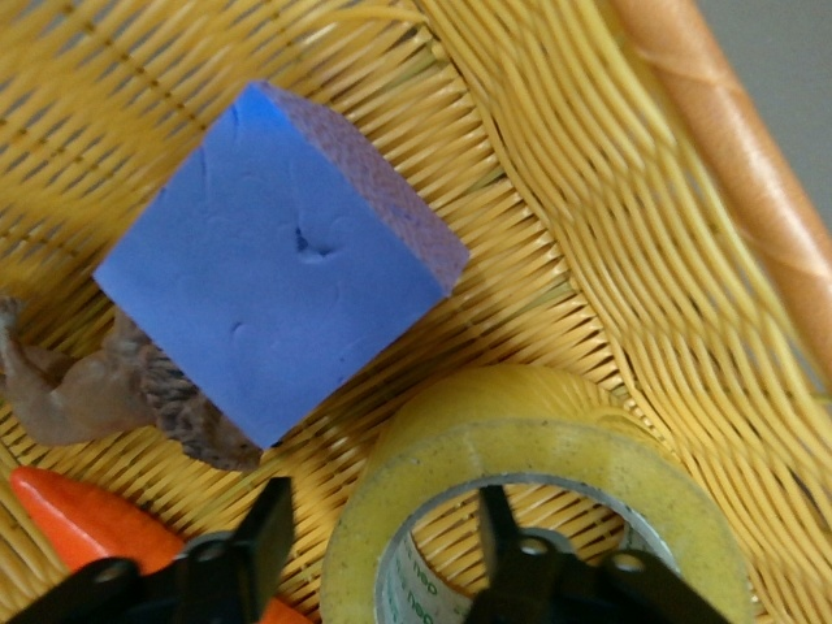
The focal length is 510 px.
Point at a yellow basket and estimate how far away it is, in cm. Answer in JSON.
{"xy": [585, 139], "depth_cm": 12.0}
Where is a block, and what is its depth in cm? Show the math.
Position in the image: (284, 256)
Opposite edges: (184, 163), (374, 356)
Size in pixels = sqrt((374 - 184)**2 + (356 - 163)**2) = 271 px
Physical size ~ 6.1 cm
Distance = focal length * physical size / size in pixels = 510 * 6.1 / 271 = 11.5 cm
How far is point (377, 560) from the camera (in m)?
0.131
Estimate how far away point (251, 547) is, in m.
0.119
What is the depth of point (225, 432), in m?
0.150
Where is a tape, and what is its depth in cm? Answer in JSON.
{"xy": [507, 423], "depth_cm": 11.9}
